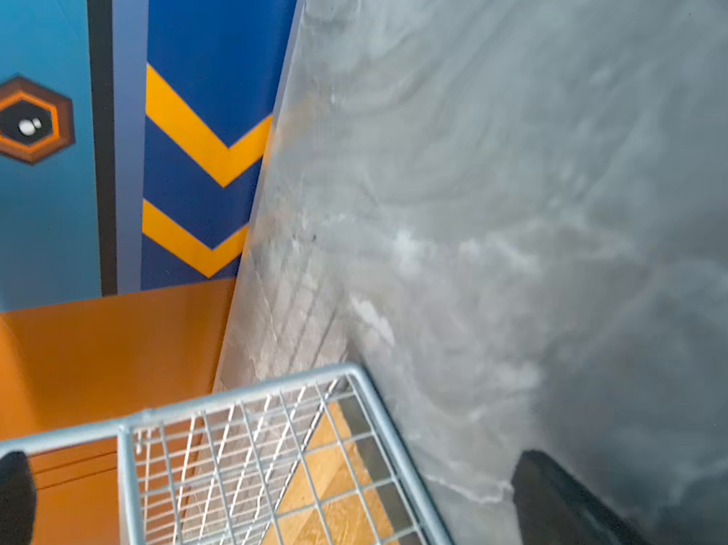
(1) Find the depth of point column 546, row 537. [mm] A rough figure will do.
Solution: around 98 mm
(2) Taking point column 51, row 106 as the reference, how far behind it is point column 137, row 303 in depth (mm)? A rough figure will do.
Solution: around 130 mm
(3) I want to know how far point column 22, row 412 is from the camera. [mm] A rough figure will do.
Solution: around 363 mm
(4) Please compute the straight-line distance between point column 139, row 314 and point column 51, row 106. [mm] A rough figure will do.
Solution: around 174 mm
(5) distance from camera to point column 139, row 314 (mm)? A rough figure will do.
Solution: around 339 mm
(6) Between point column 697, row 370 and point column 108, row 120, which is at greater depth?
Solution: point column 108, row 120
